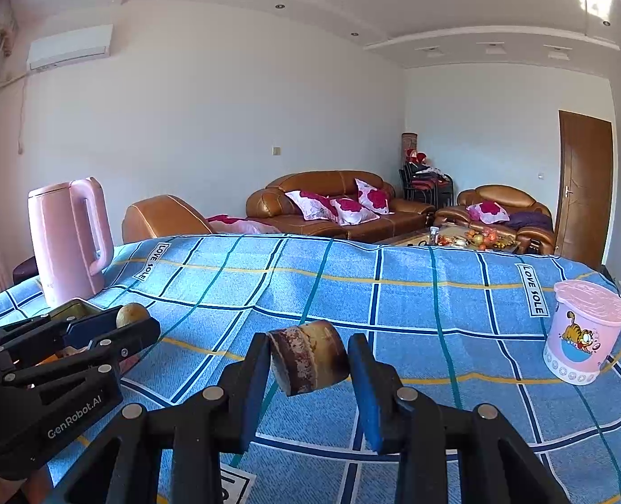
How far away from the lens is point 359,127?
3.483m

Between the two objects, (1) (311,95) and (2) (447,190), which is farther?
(2) (447,190)

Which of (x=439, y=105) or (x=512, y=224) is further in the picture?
(x=439, y=105)

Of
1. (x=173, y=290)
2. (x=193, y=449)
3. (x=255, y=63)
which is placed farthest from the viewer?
(x=255, y=63)

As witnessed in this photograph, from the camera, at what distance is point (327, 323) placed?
0.399ft

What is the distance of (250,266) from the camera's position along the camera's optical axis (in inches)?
15.99

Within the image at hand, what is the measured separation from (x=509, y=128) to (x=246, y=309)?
14.127 ft

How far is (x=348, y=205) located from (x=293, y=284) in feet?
7.754

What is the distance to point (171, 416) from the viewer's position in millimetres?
64

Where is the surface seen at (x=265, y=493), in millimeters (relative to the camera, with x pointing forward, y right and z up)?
(120, -27, -149)

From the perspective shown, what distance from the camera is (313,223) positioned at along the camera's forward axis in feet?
7.139

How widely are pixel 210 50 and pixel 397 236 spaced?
267.6 centimetres

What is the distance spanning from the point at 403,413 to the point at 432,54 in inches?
181.89

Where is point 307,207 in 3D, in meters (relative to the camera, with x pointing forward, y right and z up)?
(2.361, -0.028, 0.382)

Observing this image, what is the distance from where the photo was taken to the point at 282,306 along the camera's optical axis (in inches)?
12.90

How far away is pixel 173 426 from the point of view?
60 millimetres

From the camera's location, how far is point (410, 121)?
4.058 metres

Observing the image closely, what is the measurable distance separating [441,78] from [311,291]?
470.8cm

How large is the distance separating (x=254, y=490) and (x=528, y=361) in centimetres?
28.6

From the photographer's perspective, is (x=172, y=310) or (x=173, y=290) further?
(x=173, y=290)

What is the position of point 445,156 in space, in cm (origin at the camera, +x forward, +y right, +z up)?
(374.0, 209.5, 151.6)

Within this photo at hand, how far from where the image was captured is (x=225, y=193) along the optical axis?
2.495 meters

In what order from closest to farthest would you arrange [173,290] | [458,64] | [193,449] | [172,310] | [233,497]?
[193,449] → [233,497] → [172,310] → [173,290] → [458,64]
